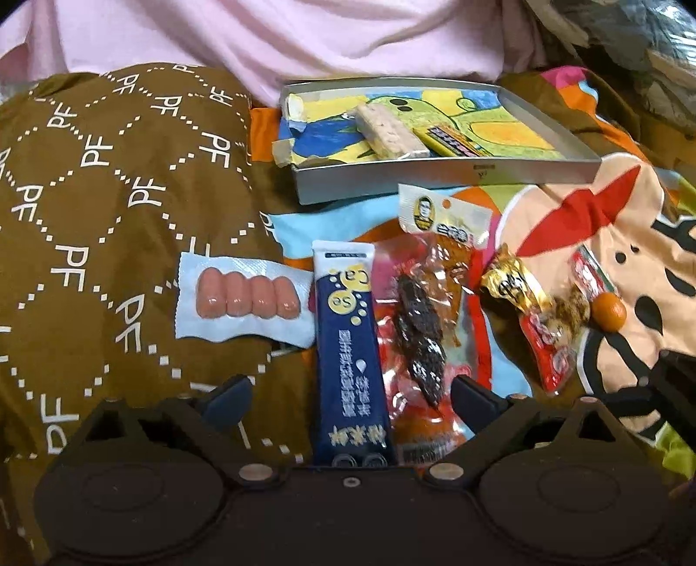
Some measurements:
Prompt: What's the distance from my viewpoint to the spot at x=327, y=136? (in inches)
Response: 13.1 inches.

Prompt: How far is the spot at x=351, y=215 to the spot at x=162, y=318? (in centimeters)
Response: 17.9 centimeters.

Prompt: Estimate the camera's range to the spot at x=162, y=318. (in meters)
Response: 0.144 meters.

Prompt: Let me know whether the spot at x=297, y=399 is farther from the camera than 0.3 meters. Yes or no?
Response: No.

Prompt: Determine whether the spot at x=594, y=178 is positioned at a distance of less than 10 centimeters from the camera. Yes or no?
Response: No.

